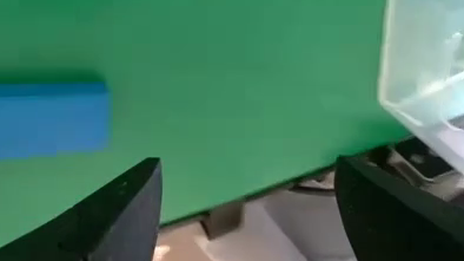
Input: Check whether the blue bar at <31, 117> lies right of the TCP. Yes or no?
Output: No
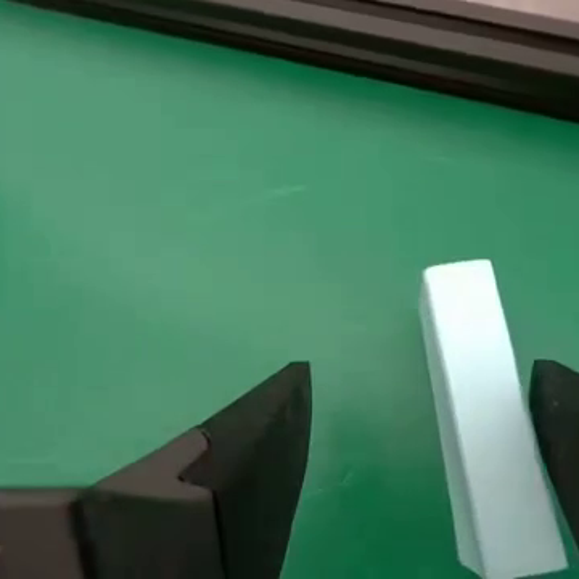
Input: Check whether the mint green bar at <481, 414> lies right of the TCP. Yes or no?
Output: Yes
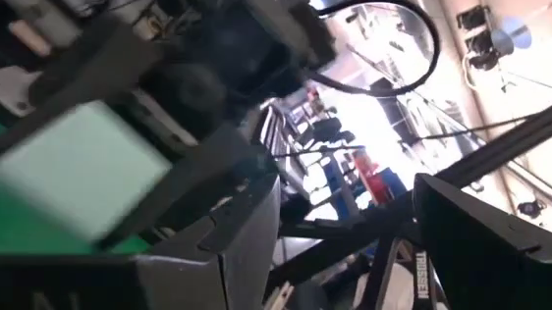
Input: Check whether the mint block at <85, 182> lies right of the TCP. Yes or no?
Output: No
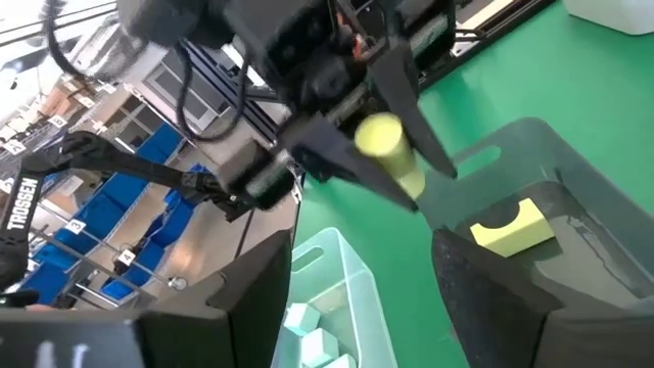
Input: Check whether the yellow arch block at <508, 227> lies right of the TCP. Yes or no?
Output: Yes
